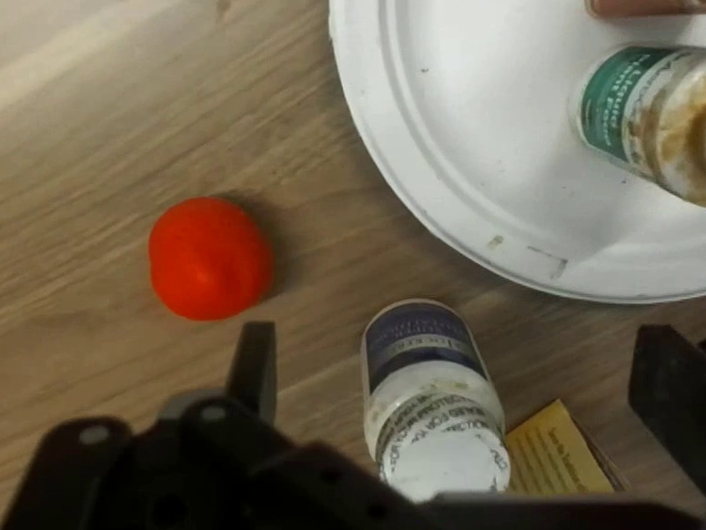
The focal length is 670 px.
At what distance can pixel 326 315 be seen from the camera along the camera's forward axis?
0.274m

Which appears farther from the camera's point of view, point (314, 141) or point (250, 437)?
point (314, 141)

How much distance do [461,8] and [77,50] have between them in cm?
13.9

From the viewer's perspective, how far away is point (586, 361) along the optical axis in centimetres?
28.2

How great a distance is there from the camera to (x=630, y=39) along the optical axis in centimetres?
23.8

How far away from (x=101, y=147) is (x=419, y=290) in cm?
13.6

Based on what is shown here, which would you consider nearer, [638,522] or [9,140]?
[638,522]

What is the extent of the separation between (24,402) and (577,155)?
25.0cm

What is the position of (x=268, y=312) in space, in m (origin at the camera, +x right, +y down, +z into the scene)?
(-0.035, 0.020, 0.273)

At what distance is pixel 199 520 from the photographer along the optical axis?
11.5 cm

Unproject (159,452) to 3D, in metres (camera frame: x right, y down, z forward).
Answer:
(-0.033, 0.031, 0.112)

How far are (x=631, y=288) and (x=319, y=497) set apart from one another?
0.194 metres

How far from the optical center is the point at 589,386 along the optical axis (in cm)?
28.6

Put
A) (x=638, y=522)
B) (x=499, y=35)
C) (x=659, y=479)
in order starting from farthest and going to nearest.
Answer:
1. (x=659, y=479)
2. (x=499, y=35)
3. (x=638, y=522)

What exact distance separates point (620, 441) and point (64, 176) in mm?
256

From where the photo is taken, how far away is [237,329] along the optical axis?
0.902ft

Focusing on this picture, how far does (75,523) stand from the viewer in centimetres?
8.8

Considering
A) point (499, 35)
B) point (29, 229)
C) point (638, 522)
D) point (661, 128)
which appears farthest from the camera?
point (29, 229)

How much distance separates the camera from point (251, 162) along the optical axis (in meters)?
0.252

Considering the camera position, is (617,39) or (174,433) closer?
(174,433)

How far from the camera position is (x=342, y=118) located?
247mm

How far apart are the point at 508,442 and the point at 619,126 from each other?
14.5 centimetres

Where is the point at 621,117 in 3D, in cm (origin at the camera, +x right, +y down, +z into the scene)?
(7.9, -4.3, 19.9)
